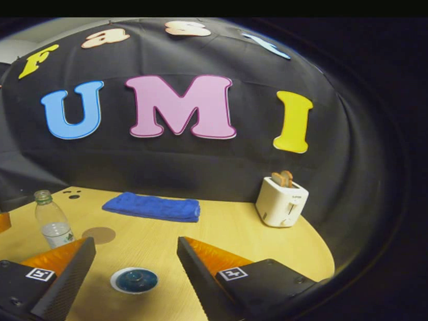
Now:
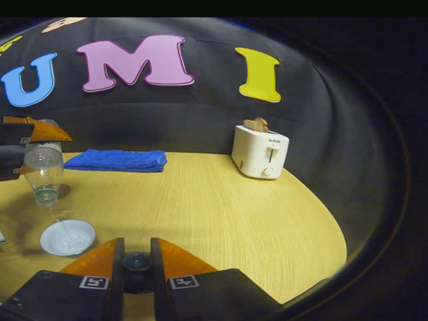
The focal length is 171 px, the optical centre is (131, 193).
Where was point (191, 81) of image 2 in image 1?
[233, 134]
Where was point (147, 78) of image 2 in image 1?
[193, 128]
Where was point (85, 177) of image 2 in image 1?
[127, 222]
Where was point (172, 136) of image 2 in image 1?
[206, 186]
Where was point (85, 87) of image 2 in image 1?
[133, 131]
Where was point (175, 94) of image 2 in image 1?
[216, 146]
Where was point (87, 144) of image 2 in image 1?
[123, 185]
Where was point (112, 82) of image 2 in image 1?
[160, 129]
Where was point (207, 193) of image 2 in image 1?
[238, 245]
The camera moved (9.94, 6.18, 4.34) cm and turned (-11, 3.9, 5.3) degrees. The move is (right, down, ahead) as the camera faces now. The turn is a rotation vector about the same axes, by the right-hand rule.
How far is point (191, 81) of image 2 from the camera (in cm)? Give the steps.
Same point in image 1: (233, 134)
Lens distortion: too large to triangulate
Depth by eye ~ 42.6 cm
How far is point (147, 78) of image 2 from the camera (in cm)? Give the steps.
Same point in image 1: (193, 128)
Lens distortion: too large to triangulate
Depth by eye ~ 45.2 cm
